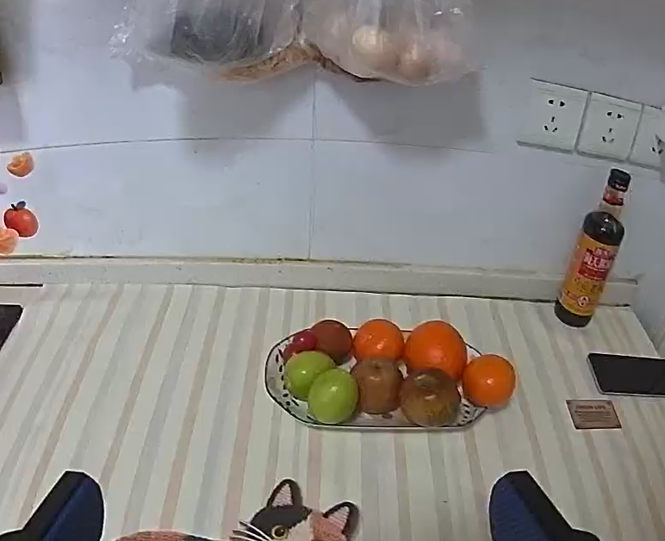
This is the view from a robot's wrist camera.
Prompt: what is distance of the spot at [350, 457] to the camera
Options: 36 inches | 21 inches | 98 inches | 59 inches
Response: 21 inches

Prompt: what is distance of the spot at [385, 450] to the camera
Options: 10 inches | 48 inches | 22 inches | 5 inches
Response: 22 inches

Prompt: what is distance of the spot at [239, 258] to the camera
Options: 30 inches | 42 inches
Response: 30 inches

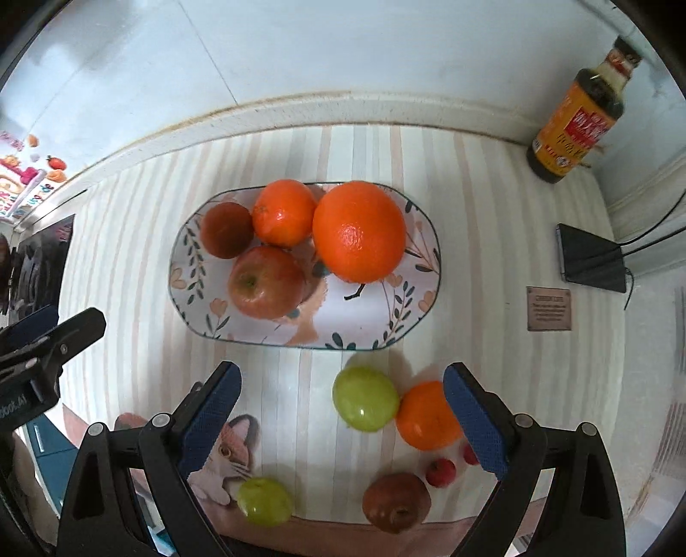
Prompt: what is distance of the spot at [323, 112] to the camera
Options: 20 inches | 74 inches | 39 inches | 11 inches
Response: 11 inches

Prompt: what is distance of the spot at [252, 385] to the camera
Options: 21 inches | 10 inches
Response: 10 inches

Prompt: what is distance of the spot at [485, 162] to the camera
Options: 41 inches | 16 inches | 26 inches | 10 inches
Response: 10 inches

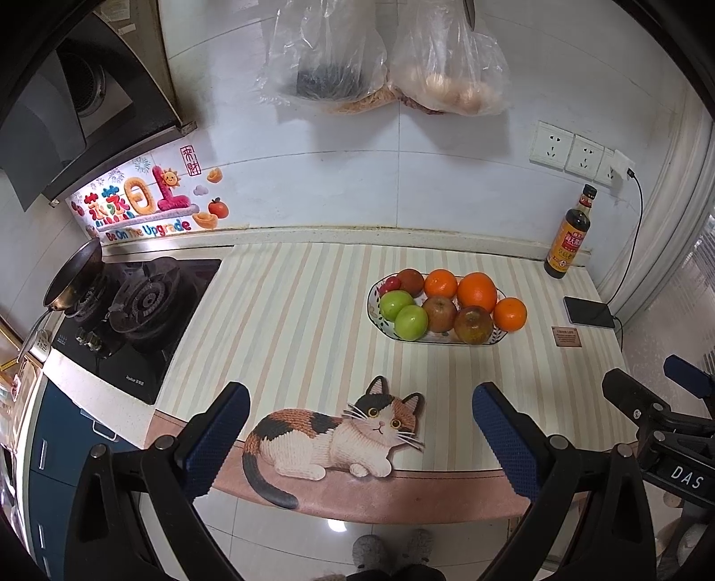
Prompt: what is distance of the spot at [313, 108] to the camera
Options: 32 inches | 16 inches | 8 inches
Response: 16 inches

Prompt: what is distance of the spot at [317, 162] to the camera
Options: 6 inches | 11 inches | 35 inches | 19 inches
Response: 19 inches

Prompt: what is distance of the spot at [156, 249] to the camera
Options: 20 inches | 28 inches | 14 inches
Response: 28 inches

